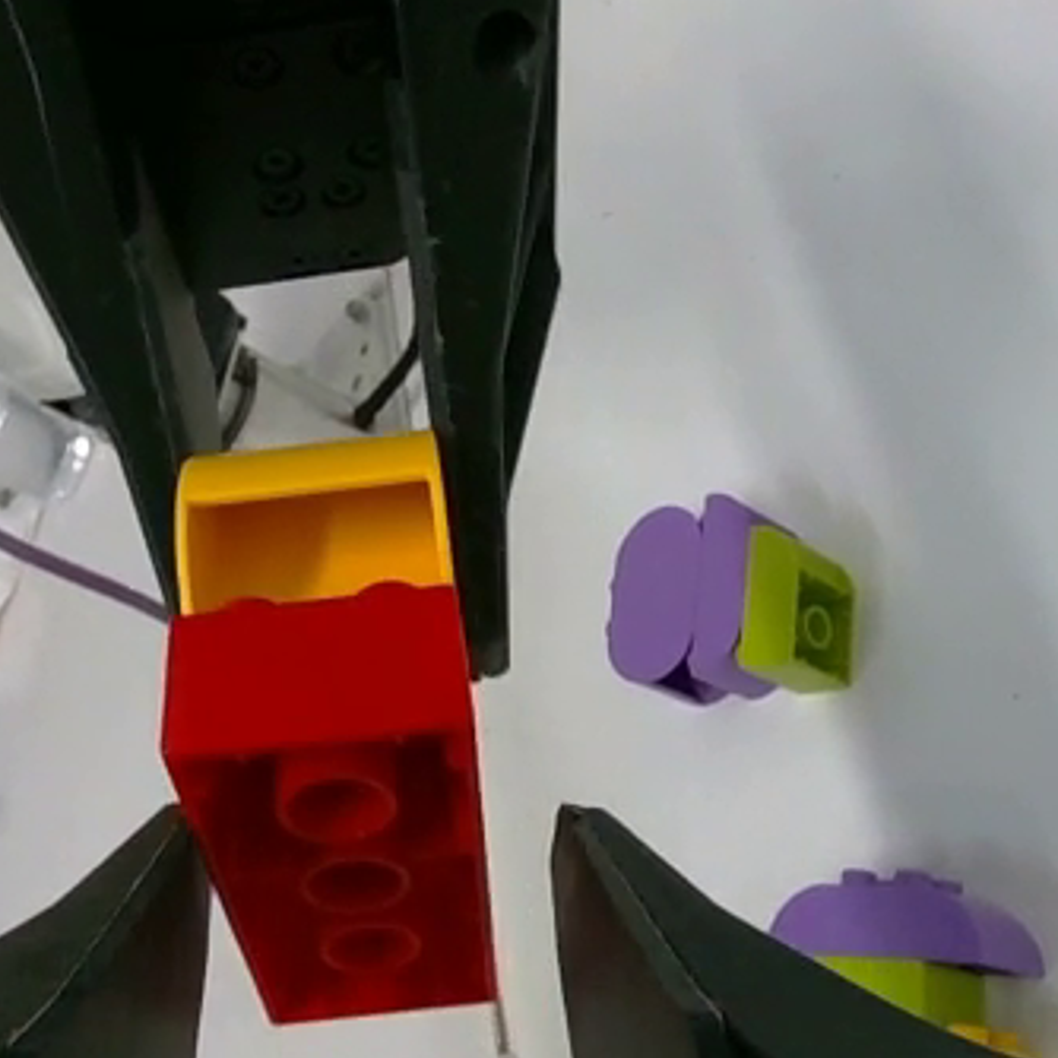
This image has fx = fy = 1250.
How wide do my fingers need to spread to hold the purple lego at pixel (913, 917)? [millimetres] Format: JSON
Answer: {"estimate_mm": 22}
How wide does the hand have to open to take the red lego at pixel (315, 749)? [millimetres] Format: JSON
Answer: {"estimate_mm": 30}
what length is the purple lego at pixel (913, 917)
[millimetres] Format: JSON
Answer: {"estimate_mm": 59}
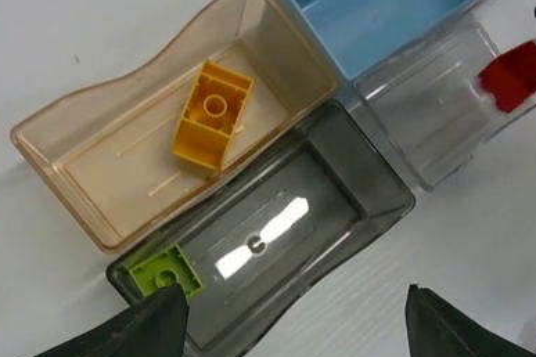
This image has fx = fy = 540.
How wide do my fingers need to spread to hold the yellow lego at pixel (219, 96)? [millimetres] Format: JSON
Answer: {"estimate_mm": 33}
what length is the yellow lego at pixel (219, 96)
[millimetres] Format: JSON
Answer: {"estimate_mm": 62}
